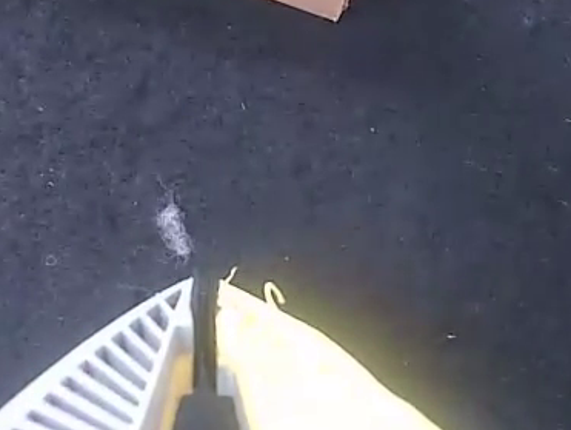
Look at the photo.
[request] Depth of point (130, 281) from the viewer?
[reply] 16.9 centimetres.
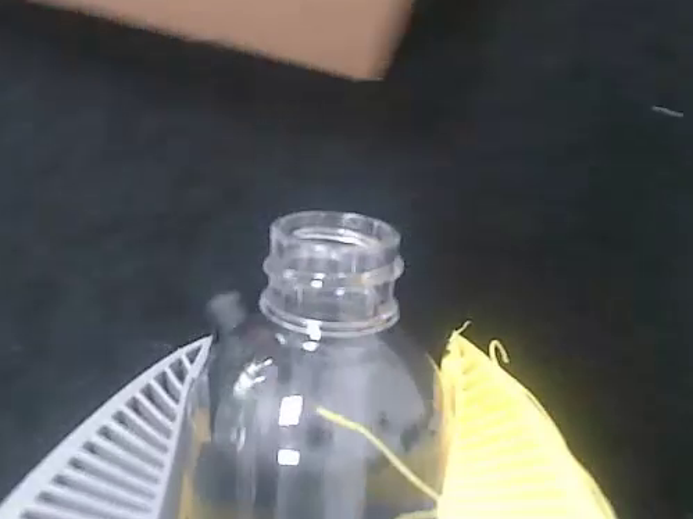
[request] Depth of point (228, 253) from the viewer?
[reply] 18.3 centimetres.
